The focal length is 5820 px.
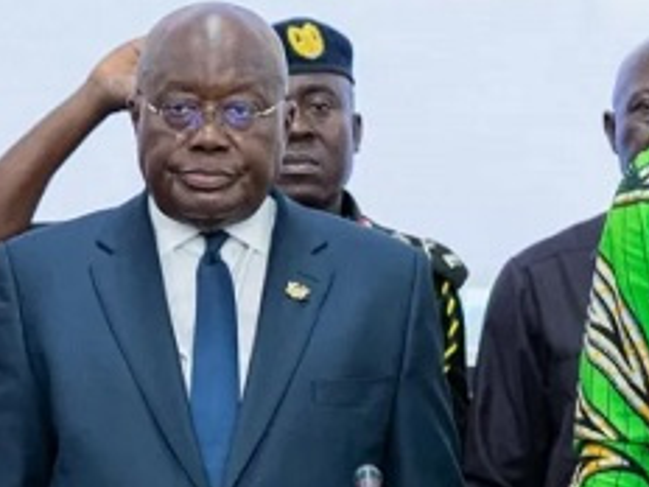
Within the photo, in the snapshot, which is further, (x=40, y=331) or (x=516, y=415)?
(x=516, y=415)

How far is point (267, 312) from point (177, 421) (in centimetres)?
24

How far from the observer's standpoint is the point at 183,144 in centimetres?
713

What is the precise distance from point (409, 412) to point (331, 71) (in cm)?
261

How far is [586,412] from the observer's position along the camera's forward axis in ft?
21.8

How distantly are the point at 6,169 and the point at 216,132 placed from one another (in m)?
1.51

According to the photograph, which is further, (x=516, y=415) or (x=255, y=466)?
(x=516, y=415)

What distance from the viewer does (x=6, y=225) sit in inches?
337

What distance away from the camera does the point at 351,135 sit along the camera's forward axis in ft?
31.6

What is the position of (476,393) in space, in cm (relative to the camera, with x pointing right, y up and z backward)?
(24, -23, -902)

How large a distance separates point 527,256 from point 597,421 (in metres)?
2.50

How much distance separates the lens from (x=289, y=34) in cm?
975

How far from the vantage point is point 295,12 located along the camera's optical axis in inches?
431

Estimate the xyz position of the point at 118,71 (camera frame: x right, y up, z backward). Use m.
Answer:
(-0.30, 0.25, -8.55)

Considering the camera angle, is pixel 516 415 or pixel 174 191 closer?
pixel 174 191

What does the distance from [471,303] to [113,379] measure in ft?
13.2

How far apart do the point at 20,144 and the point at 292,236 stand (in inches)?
59.4

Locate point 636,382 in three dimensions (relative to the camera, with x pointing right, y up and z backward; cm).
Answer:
(35, -16, -661)

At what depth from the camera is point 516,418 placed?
8.87 metres

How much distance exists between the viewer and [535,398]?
8.91 meters

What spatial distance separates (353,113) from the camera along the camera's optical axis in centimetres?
978
